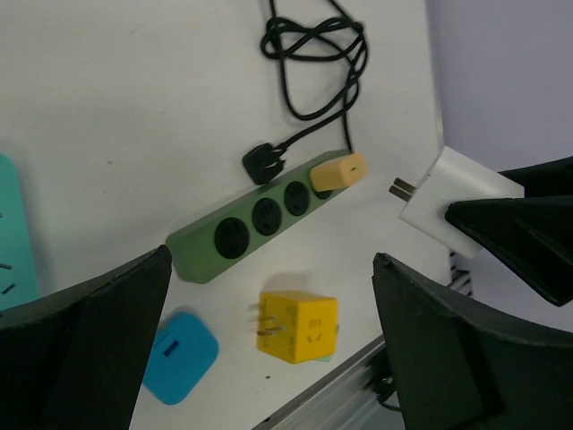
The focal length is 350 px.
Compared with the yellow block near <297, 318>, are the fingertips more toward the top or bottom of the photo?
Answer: top
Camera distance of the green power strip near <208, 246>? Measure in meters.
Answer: 0.297
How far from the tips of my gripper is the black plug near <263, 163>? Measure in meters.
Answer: 0.216
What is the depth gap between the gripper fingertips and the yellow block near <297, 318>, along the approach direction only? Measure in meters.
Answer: 0.055
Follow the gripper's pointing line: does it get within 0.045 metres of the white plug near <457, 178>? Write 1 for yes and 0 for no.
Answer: 0
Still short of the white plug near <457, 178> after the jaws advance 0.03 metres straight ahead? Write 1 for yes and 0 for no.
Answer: 1
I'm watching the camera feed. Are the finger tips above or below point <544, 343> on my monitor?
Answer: above
